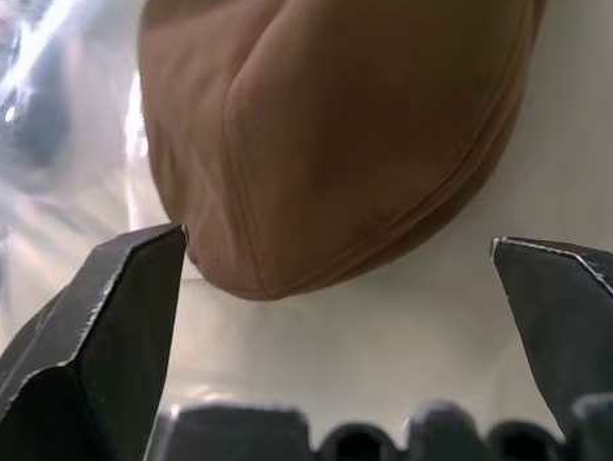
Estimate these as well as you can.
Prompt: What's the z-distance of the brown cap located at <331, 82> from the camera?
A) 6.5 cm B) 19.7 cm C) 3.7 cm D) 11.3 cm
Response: D)

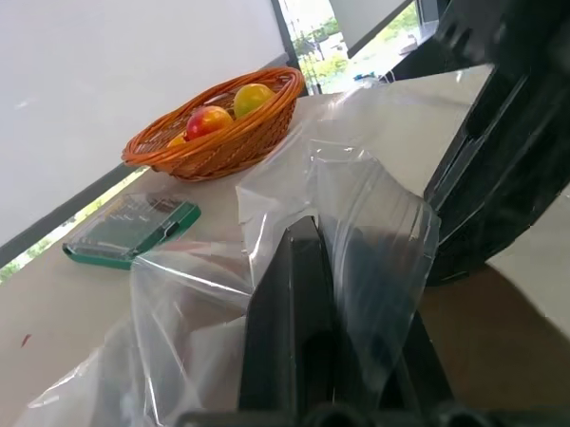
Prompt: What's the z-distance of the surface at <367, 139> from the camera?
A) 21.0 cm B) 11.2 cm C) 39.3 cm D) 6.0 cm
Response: C)

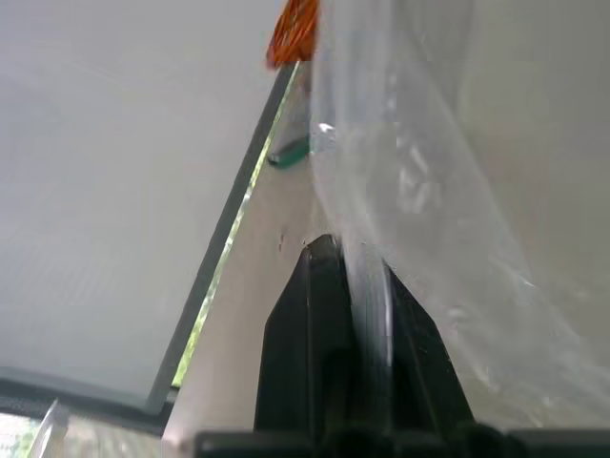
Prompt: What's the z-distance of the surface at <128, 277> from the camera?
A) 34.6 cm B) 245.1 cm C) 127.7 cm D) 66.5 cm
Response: D)

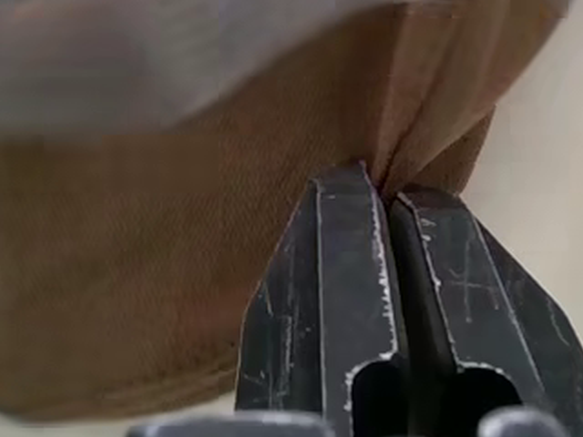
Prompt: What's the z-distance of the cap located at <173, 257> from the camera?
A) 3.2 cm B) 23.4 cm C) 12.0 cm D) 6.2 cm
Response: C)

